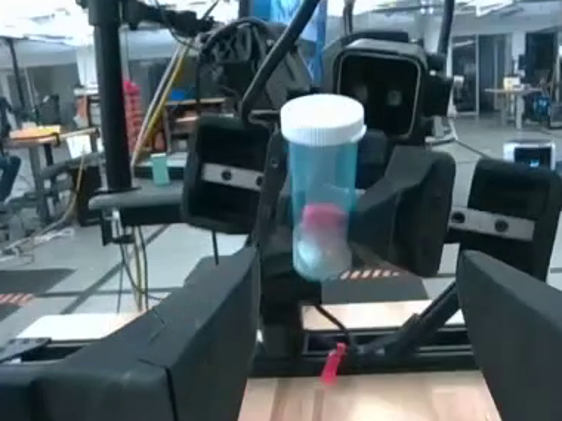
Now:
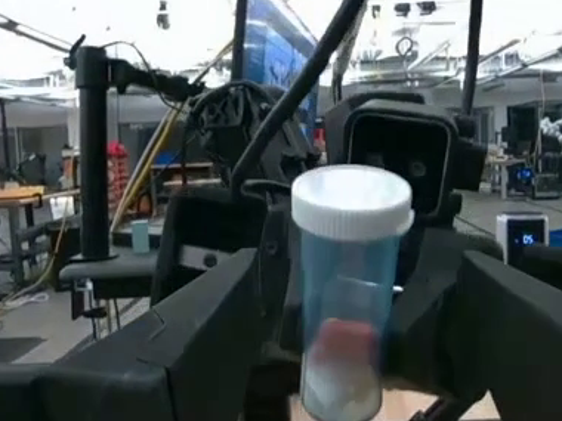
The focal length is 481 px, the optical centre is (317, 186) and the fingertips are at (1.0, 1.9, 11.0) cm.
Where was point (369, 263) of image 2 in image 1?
[338, 164]
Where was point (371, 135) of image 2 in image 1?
[356, 70]
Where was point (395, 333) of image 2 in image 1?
[356, 214]
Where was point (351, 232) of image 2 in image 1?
[321, 140]
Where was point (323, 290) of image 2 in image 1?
[305, 184]
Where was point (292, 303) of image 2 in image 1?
[284, 195]
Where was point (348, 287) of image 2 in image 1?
[323, 181]
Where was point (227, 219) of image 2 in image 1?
[238, 143]
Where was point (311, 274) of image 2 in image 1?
[296, 172]
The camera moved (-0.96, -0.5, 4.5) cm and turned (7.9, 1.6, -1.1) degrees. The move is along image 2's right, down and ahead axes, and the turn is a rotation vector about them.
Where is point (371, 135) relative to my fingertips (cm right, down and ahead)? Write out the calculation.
Match in image 1: (356, 70)
Lens distortion: small
Without the rotation = (356, 70) rotated by (-7.9, -1.6, 1.1) degrees = (343, 139)
Disparity in x = 343 − 371 = -28 px
Pixels from centre = 343 − 317 = 26 px
Depth = (focal length × move right − pixels from centre × move ahead) ÷ disparity = (481 × (-0.96) − 26 × 4.5) ÷ (-28) = (-461.76 − 117) ÷ (-28) = -578.76 ÷ (-28) = 20.7 cm
Right of the camera = (x − centre x) × depth ÷ focal length = (371 − 317) × 20.7 ÷ 481 = 2.3 cm
Down from the camera = (y − centre y) × depth ÷ focal length = (135 − 186) × 20.7 ÷ 481 = -2.2 cm
Offset = (right, down, depth) − fingertips = (2.3, -2.2, 20.7) − (1.0, 1.9, 11.0) = (1.3, -4.1, 9.7) cm
Between the fingers? no
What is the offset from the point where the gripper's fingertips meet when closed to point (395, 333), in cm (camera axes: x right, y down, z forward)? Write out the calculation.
Match in image 1: (356, 214)
Lens distortion: small
Without the rotation = (356, 214) rotated by (-7.9, -1.6, 1.1) degrees = (342, 282)
Disparity in x = 342 − 395 = -53 px
Pixels from centre = 342 − 317 = 25 px
Depth = (focal length × move right − pixels from centre × move ahead) ÷ disparity = (481 × (-0.96) − 25 × 4.5) ÷ (-53) = (-461.76 − 112.5) ÷ (-53) = -574.26 ÷ (-53) = 10.8 cm
Right of the camera = (x − centre x) × depth ÷ focal length = (395 − 317) × 10.8 ÷ 481 = 1.8 cm
Down from the camera = (y − centre y) × depth ÷ focal length = (333 − 186) × 10.8 ÷ 481 = 3.3 cm
Offset = (right, down, depth) − fingertips = (1.8, 3.3, 10.8) − (1.0, 1.9, 11.0) = (0.8, 1.4, -0.2) cm
Between the fingers? maybe
